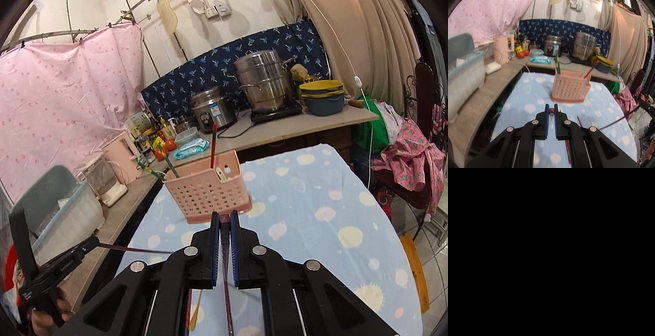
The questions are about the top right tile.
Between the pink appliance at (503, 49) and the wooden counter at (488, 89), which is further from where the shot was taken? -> The pink appliance
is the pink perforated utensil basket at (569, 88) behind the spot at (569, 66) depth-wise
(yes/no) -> No
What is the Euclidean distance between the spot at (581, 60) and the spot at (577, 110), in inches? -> ~26.5 in
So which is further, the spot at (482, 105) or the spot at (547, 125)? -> The spot at (482, 105)
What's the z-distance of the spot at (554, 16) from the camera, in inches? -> ~37.4 in
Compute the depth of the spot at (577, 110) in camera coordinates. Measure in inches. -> ~14.3 in
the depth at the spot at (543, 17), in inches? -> ~38.3 in
